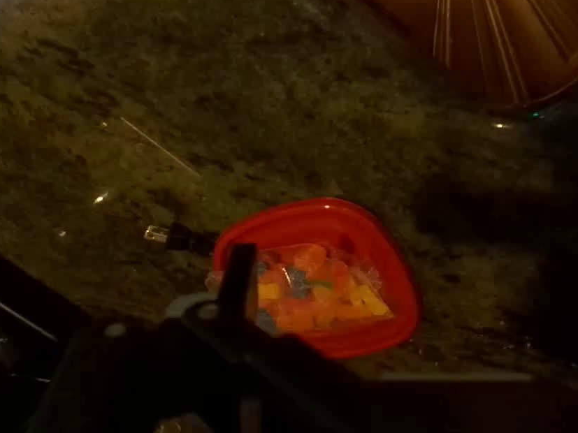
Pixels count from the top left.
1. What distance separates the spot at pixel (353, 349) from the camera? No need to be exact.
~391 millimeters
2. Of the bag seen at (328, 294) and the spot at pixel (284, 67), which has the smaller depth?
the spot at pixel (284, 67)
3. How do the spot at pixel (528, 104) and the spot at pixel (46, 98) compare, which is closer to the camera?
the spot at pixel (528, 104)
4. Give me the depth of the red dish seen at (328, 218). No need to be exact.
~358 millimeters
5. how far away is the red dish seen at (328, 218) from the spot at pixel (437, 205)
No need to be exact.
~73 millimeters
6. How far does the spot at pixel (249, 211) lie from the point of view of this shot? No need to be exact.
~386 millimeters
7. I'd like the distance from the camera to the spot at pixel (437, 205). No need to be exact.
~338 millimeters
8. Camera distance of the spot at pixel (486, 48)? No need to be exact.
~288 millimeters
